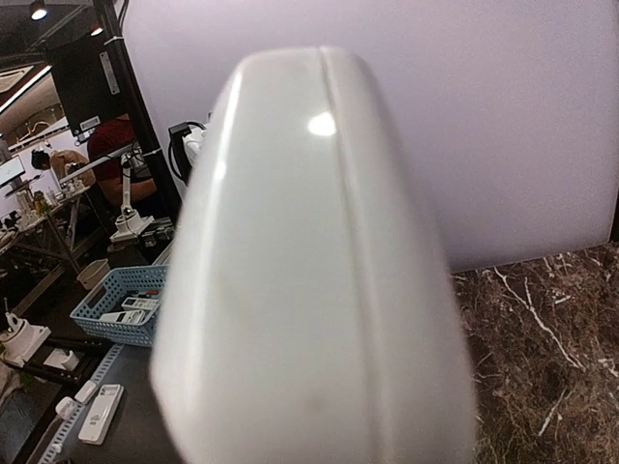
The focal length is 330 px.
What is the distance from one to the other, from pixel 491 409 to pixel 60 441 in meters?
0.743

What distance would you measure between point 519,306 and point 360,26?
0.551m

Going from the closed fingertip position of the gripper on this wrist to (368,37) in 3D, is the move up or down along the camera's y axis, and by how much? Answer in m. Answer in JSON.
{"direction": "up", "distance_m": 0.376}

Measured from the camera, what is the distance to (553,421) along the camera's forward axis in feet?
0.966

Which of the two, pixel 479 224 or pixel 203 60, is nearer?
pixel 203 60

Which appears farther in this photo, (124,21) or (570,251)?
(570,251)

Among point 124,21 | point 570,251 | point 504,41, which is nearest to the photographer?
point 504,41

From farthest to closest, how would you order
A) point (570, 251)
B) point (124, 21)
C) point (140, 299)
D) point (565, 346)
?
1. point (140, 299)
2. point (570, 251)
3. point (124, 21)
4. point (565, 346)

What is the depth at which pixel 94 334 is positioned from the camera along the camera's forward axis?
2.263ft

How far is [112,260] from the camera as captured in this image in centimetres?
263.4

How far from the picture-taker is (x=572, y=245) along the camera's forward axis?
58.9 centimetres

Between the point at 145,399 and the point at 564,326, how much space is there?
74.2 centimetres

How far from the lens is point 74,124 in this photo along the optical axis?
63.7cm

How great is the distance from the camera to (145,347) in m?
0.642

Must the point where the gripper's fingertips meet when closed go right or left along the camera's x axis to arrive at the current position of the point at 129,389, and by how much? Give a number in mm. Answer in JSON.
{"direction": "left", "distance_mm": 336}

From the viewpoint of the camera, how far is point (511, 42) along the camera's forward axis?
0.432 metres

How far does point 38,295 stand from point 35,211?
0.808 metres

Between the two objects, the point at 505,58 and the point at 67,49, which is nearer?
the point at 505,58

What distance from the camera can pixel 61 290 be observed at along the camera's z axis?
254.7 cm

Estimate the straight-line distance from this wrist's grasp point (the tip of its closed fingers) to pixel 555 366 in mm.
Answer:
483

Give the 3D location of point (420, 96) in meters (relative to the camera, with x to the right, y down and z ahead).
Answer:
(0.206, -0.235, 0.513)

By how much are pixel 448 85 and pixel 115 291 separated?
0.936 meters

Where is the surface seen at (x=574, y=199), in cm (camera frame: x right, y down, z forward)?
(59.0, -7.1, 54.4)

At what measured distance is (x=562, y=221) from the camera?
0.571 metres

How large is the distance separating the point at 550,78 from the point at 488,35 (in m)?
0.150

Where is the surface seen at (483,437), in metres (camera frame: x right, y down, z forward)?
(0.233, 0.261, 0.322)

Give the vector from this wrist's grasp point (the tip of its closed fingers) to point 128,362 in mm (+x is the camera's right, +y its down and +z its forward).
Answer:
(-371, 226, 517)
